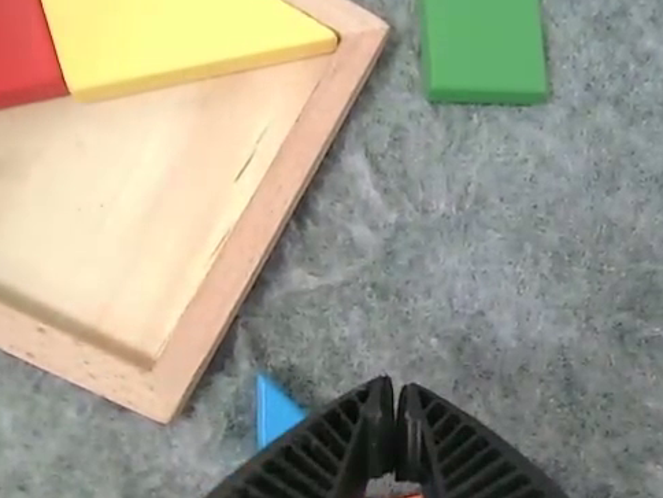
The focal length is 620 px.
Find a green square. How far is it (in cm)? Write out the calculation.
Position in the image: (482, 37)
Endpoints: (419, 38), (543, 38)
Size in pixels = 543 - 419 = 124 px
True size ≈ 3.7 cm
Depth = focal length × true size / size in pixels = 620 × 3.7 / 124 = 18.5 cm
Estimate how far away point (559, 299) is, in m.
0.184
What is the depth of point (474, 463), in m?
0.102
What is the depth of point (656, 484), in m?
0.183
